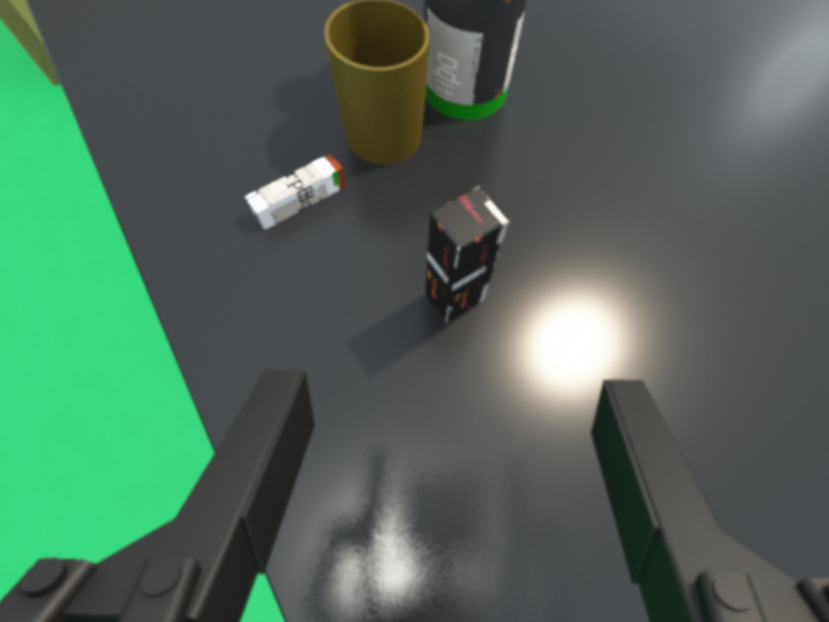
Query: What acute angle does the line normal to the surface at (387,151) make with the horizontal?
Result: 3°
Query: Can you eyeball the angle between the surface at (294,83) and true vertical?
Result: 90°
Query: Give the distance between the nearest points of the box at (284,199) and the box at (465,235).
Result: 0.100 m
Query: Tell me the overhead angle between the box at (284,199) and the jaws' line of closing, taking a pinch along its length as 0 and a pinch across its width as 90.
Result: 39°
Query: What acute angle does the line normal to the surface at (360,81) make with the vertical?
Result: 89°
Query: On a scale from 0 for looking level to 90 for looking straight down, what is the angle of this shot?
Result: 67°
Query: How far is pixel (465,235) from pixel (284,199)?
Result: 0.149 m
